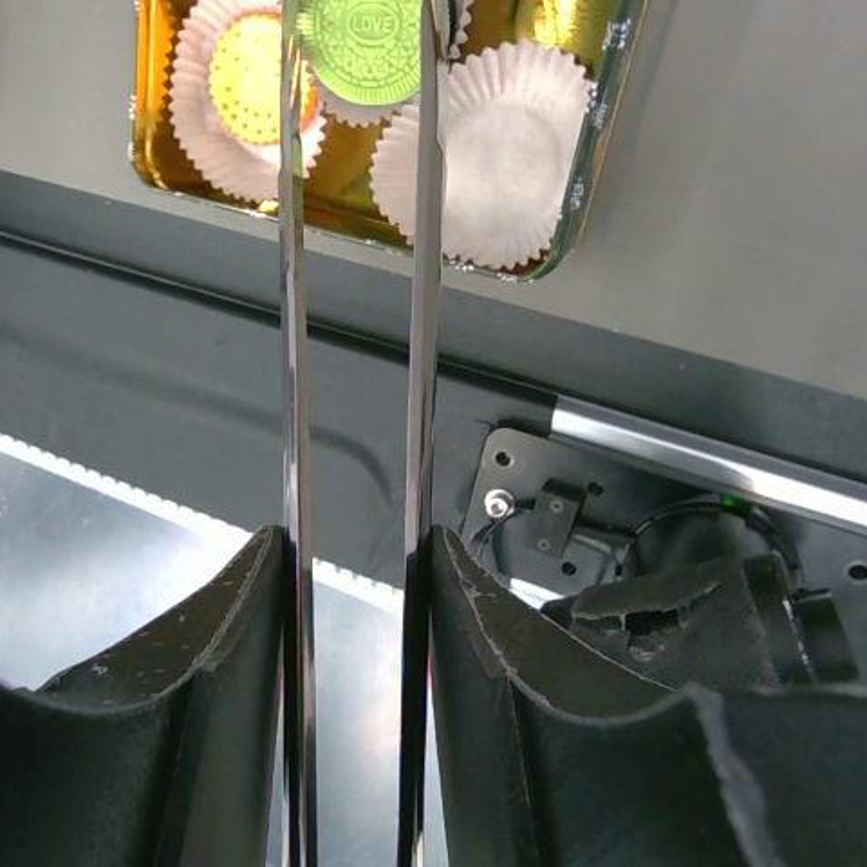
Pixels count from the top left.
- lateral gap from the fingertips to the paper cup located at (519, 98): Right by 5 centimeters
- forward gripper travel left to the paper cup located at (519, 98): 17 centimeters
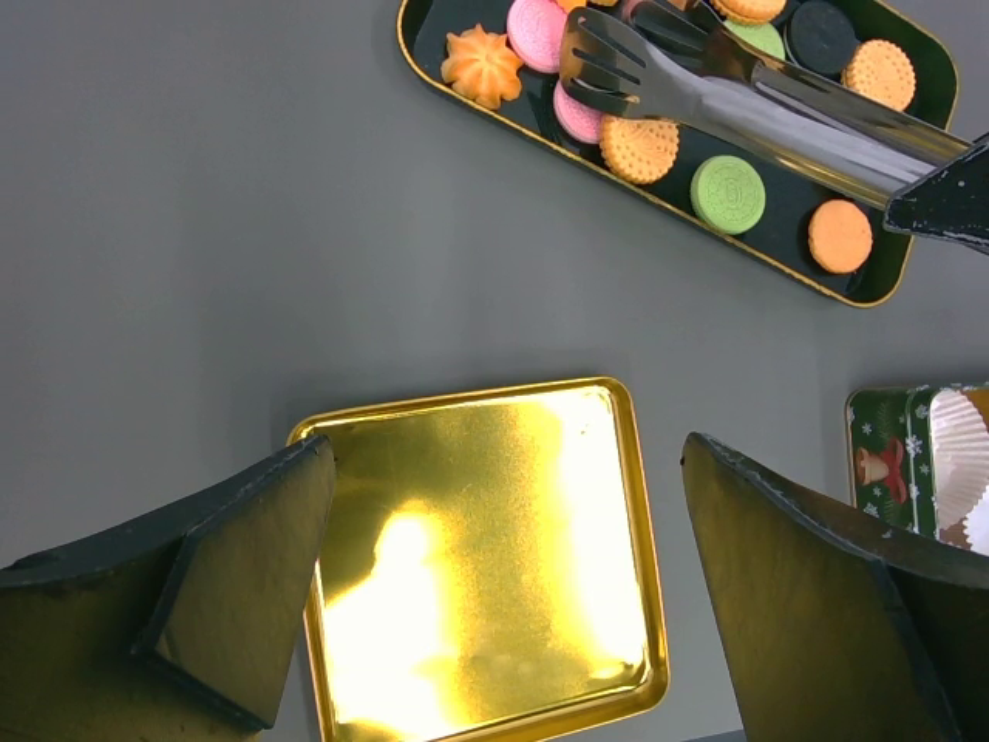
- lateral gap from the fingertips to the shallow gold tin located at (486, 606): Left by 1 centimeter
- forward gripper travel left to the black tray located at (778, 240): 21 centimeters
